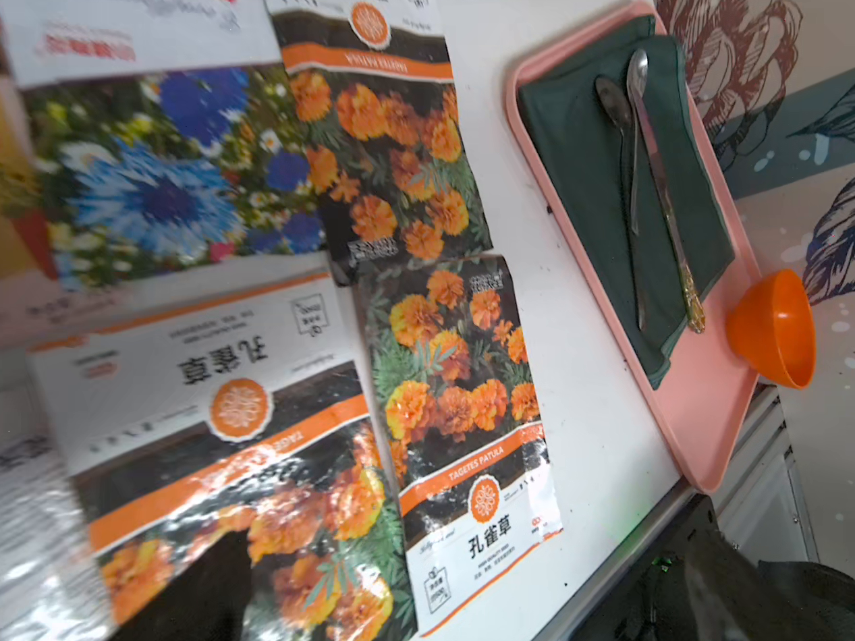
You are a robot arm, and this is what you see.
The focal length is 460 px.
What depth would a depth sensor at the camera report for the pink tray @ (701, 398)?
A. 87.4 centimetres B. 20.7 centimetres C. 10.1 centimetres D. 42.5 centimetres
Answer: D. 42.5 centimetres
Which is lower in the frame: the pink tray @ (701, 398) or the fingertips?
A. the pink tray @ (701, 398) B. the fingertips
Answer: B. the fingertips
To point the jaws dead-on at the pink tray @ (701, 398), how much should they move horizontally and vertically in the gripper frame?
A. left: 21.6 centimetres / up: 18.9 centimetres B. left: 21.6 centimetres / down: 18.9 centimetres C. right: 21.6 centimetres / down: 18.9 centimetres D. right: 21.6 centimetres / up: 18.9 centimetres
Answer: C. right: 21.6 centimetres / down: 18.9 centimetres
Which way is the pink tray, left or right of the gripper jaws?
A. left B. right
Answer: B. right
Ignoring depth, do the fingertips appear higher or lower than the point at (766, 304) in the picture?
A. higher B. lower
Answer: B. lower
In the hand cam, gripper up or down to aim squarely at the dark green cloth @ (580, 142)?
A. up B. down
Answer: A. up
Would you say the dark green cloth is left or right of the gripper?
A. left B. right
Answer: B. right
